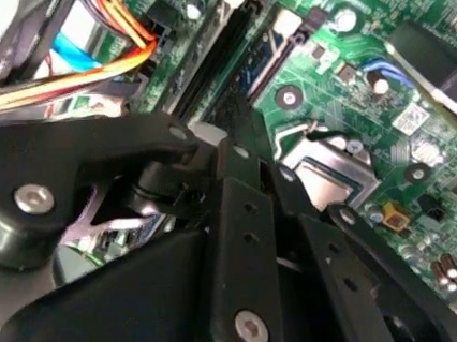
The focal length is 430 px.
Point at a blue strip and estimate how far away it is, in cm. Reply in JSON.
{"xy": [64, 48], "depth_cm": 13.8}
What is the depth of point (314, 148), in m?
0.192
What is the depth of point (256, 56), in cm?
16.9
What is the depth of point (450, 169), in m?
0.199
